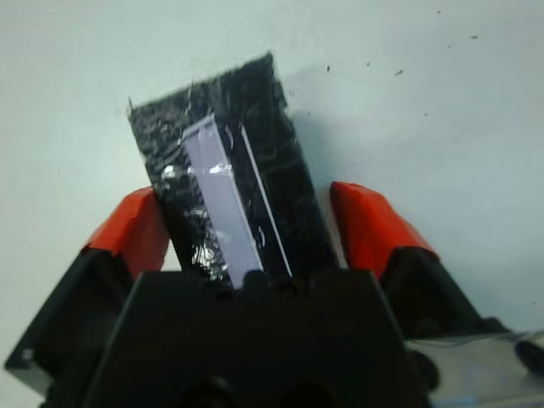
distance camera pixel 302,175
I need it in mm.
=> 95 millimetres.
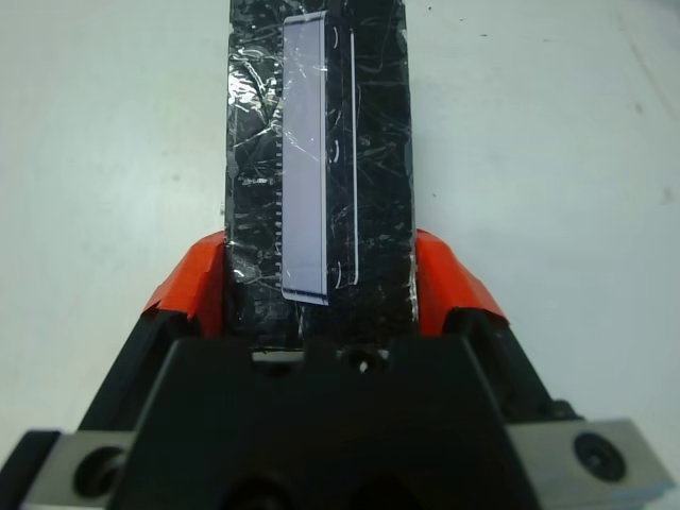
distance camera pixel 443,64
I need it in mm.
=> 154 millimetres.
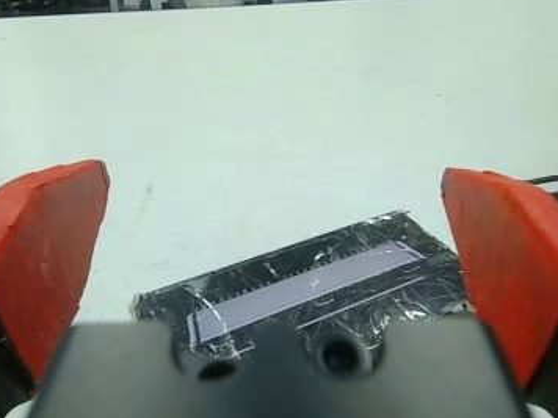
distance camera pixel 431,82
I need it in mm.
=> 390 millimetres.
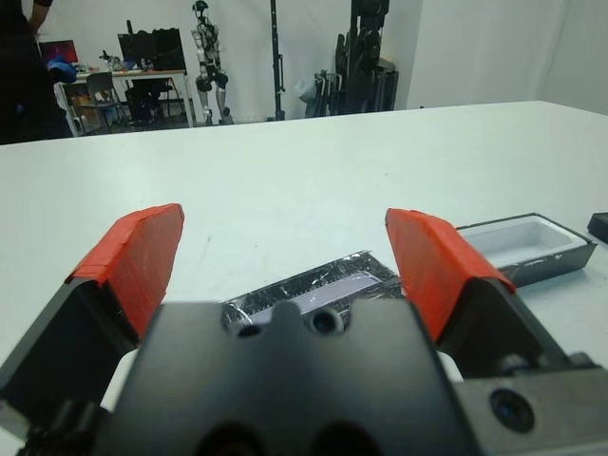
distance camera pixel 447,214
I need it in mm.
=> 274 millimetres.
